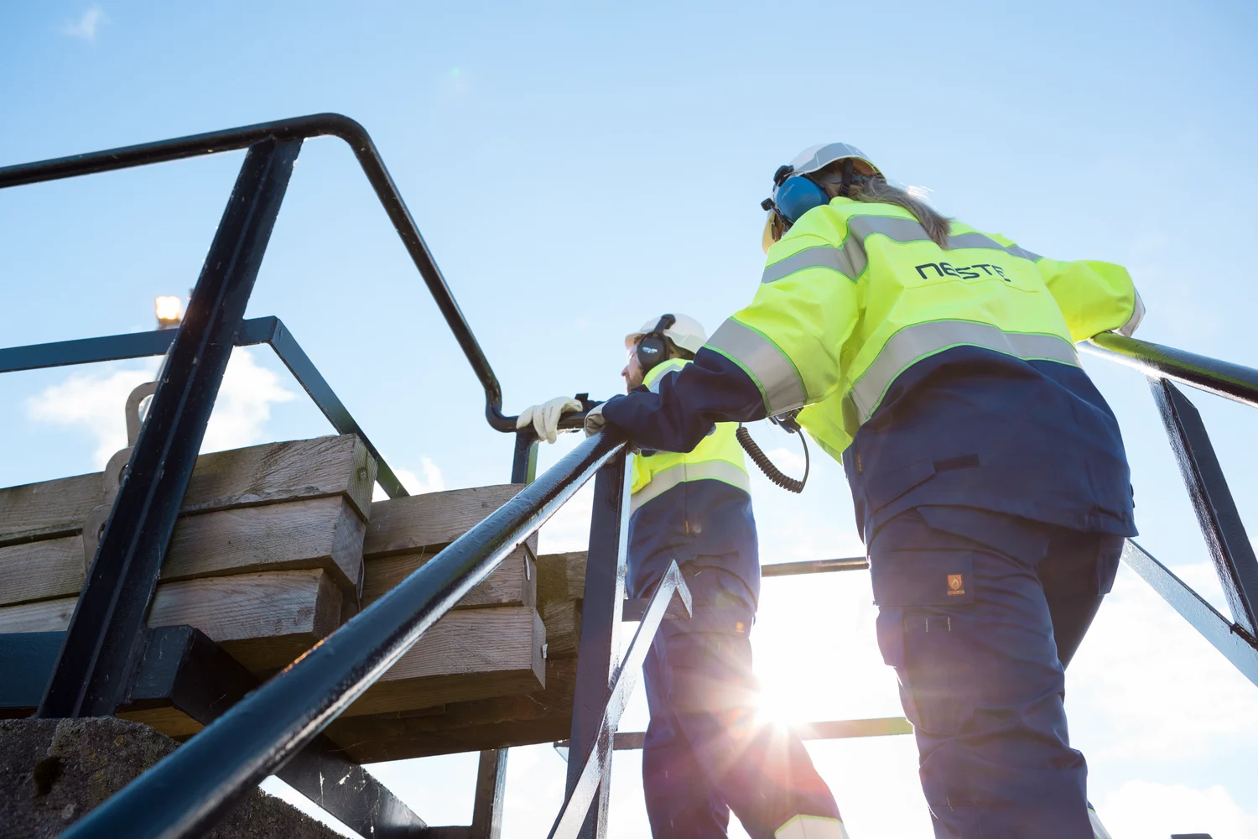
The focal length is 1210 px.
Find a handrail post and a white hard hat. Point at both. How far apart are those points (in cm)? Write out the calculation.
Handrail post: pixel (168, 446), depth ≈ 188.7 cm
White hard hat: pixel (807, 168), depth ≈ 277.6 cm
Offset in the image plane ≈ 128.6 cm
Depth offset = 277.6 - 188.7 = 88.9 cm
Straight-line distance = √(offset in the image plane² + depth offset²) = √(128.6² + 88.9²) = 156.3 cm
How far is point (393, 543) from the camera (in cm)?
229.6
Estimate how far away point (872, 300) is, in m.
2.286
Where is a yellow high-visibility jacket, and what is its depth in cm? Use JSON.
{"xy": [903, 311], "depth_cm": 219.9}
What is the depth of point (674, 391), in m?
2.143
